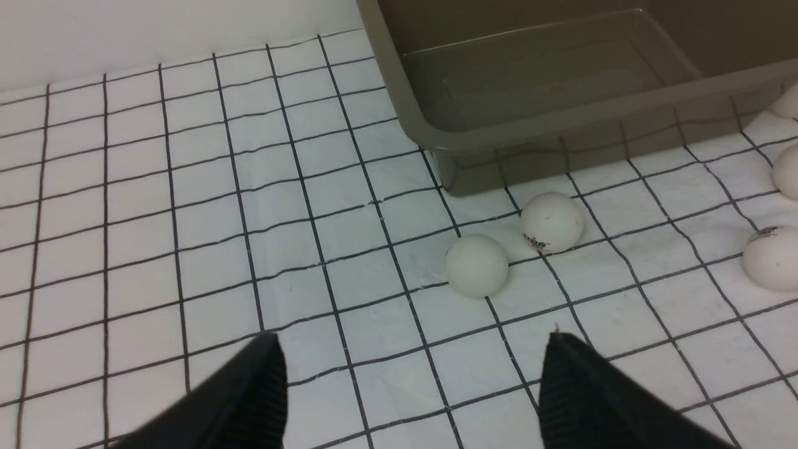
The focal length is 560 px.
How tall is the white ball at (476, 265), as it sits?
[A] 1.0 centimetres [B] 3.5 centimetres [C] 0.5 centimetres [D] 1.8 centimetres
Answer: B
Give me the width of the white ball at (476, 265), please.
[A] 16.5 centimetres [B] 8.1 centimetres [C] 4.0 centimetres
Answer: C
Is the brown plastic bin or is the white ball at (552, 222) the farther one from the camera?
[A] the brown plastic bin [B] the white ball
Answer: A
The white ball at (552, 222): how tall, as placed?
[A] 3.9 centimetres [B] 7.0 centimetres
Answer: A
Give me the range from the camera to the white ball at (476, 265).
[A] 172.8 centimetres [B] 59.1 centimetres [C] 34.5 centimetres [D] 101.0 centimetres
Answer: C
